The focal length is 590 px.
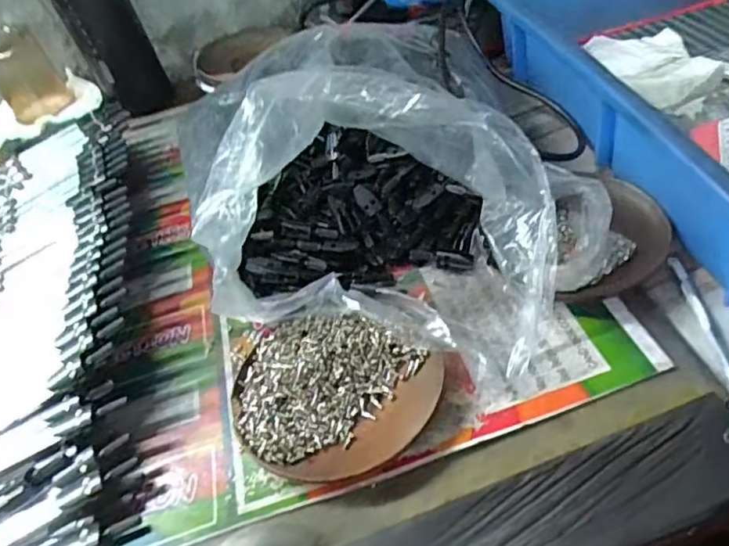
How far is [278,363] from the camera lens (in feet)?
1.087

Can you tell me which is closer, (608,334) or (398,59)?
(608,334)

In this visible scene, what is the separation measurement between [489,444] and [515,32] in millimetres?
358

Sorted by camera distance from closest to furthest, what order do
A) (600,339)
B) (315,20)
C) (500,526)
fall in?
(500,526) < (600,339) < (315,20)

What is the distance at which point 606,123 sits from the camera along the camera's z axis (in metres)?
0.397

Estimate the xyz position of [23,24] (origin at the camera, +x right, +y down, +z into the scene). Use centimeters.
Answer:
(-32.0, -23.5, 58.6)

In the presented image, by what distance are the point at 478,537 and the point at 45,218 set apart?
1.304ft

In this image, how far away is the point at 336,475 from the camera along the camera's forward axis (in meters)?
0.297

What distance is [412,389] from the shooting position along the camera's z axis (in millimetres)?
321

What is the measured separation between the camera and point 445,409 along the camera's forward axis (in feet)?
1.025

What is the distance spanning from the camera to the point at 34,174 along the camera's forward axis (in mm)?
519

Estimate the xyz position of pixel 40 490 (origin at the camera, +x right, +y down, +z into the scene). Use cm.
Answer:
(-16.3, 11.0, 31.3)

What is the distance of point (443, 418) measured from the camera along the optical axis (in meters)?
0.308

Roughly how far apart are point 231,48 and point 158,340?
376 millimetres

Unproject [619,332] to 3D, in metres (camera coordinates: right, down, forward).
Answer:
(0.145, 0.034, 0.326)

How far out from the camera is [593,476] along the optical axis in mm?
266

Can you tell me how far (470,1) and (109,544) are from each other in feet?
1.602

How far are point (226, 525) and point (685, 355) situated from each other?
25.3cm

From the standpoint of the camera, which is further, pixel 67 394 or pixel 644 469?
pixel 67 394

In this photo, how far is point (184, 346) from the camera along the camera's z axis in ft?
1.285

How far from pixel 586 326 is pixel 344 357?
14.0 cm

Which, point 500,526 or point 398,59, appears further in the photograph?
point 398,59

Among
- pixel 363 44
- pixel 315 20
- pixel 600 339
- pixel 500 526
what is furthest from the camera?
pixel 315 20
